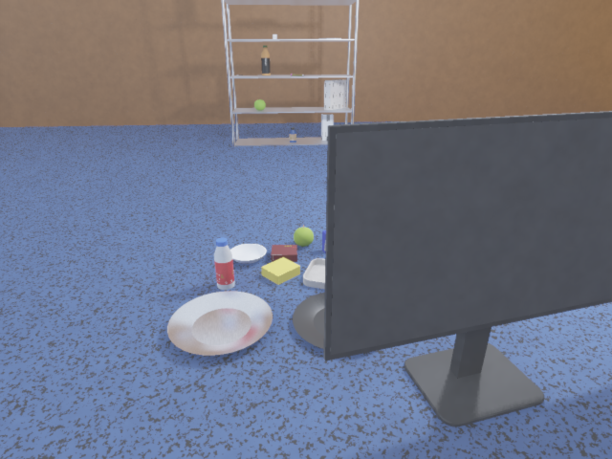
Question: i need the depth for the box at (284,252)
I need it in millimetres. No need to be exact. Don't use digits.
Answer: one thousand two hundred twenty-three millimetres

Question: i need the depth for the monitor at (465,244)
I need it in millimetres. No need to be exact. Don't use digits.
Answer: six hundred twenty-two millimetres

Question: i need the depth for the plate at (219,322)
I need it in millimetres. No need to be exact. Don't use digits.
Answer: nine hundred thirty-nine millimetres

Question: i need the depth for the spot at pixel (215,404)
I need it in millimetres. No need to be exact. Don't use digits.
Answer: seven hundred twenty-four millimetres

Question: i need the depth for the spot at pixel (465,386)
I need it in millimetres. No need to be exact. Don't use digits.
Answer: seven hundred forty-six millimetres

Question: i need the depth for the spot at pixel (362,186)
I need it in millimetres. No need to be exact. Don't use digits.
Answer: five hundred thirty-two millimetres

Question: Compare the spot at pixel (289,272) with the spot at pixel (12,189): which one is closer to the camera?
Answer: the spot at pixel (289,272)

